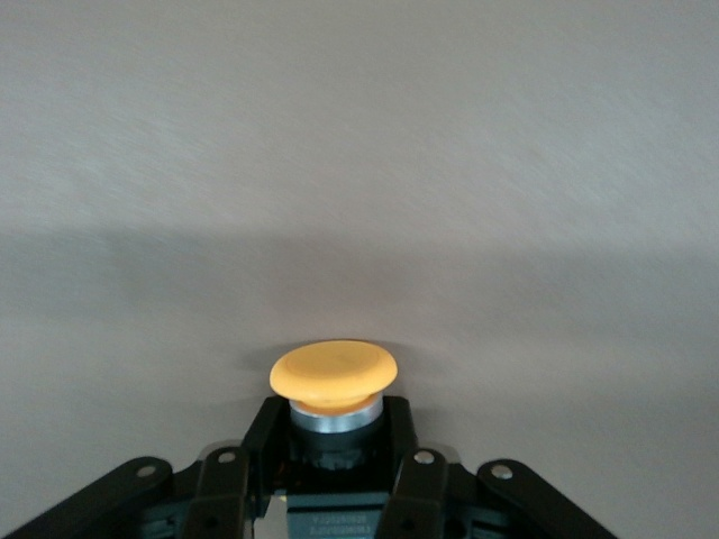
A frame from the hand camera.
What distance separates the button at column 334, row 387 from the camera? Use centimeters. That's 12.1 centimeters.
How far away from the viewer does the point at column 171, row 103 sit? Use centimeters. The camera is 14.2 centimeters from the point at column 171, row 103.
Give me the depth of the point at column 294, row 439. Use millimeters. Estimated at 133 millimeters.
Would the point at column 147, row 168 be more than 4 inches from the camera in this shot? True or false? true
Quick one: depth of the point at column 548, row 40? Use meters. Depth: 0.136 meters.
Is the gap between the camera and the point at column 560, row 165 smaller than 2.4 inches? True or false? false
